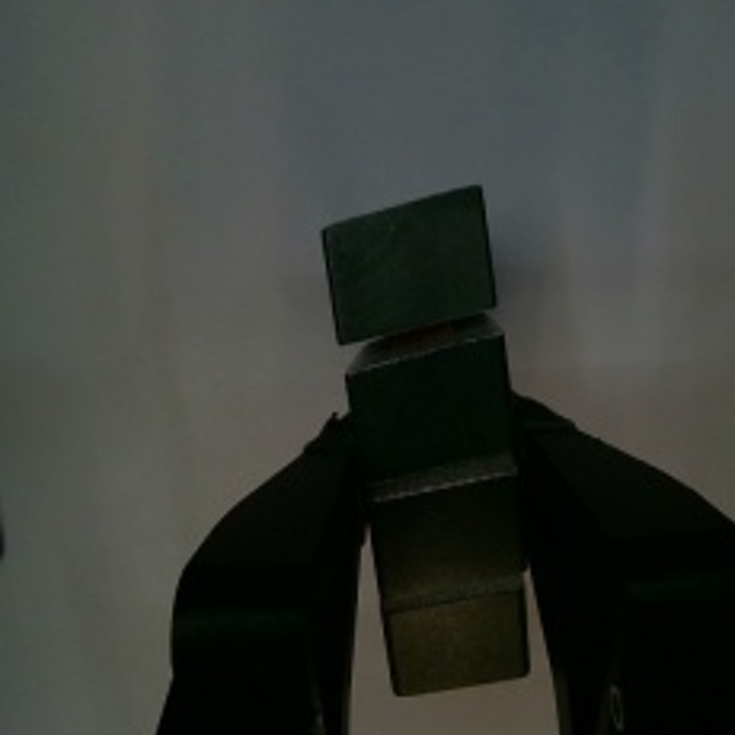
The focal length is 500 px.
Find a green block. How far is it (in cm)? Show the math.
Pixel: (417, 276)
Endpoints: (331, 284), (490, 247)
Span in the image = sqrt((490 - 331)^2 + (284 - 247)^2) = 163 px
Physical span ≈ 3.0 cm
Depth = focal length * physical span / span in the image = 500 * 3.0 / 163 = 9.2 cm
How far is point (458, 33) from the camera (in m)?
0.16
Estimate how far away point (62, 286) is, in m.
0.18
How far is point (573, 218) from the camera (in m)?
0.17
